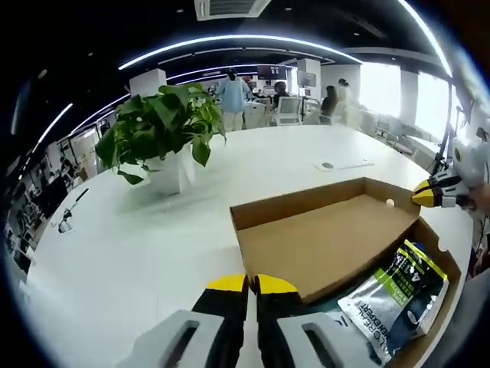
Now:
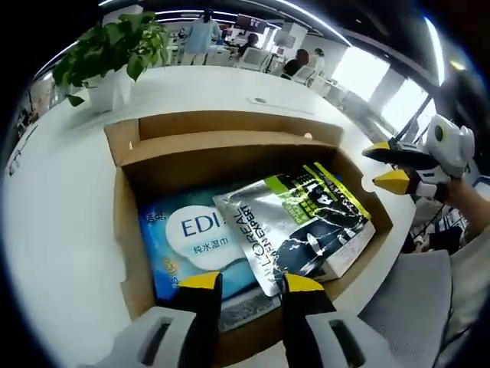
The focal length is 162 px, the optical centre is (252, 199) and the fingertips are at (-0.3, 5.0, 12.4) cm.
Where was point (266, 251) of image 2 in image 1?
[381, 334]
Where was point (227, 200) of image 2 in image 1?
[350, 302]
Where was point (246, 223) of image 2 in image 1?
[367, 317]
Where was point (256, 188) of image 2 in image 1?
[370, 285]
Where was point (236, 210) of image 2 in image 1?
[358, 309]
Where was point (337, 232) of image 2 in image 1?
[427, 303]
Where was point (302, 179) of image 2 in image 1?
[398, 263]
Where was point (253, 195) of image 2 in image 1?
[369, 292]
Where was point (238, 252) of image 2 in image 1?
[362, 340]
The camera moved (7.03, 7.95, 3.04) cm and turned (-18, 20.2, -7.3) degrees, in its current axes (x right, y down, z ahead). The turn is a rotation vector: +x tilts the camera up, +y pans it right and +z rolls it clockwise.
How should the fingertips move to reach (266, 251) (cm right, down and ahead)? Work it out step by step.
Match in image 1: (381, 334)
Lens distortion: too large to triangulate
Estimated depth ≈ 13.8 cm
Right of the camera ≈ 1.2 cm
Down from the camera ≈ 4.6 cm
From the fingertips = (right, down, depth) − fingertips = (1.2, 4.6, 13.8) − (-0.3, 5.0, 12.4) = (1.5, -0.4, 1.4) cm
If I closed now, would that point be between the fingertips? maybe
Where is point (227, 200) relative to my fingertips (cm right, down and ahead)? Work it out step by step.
Match in image 1: (350, 302)
Lens distortion: too large to triangulate
Estimated depth ≈ 16.9 cm
Right of the camera = (x − centre x) × depth ÷ focal length = (227 − 252) × 16.9 ÷ 162 = -2.6 cm
Down from the camera = (y − centre y) × depth ÷ focal length = (200 − 199) × 16.9 ÷ 162 = 0.1 cm
From the fingertips = (right, down, depth) − fingertips = (-2.6, 0.1, 16.9) − (-0.3, 5.0, 12.4) = (-2.3, -4.9, 4.5) cm
If I closed now, would that point be between the fingertips? no
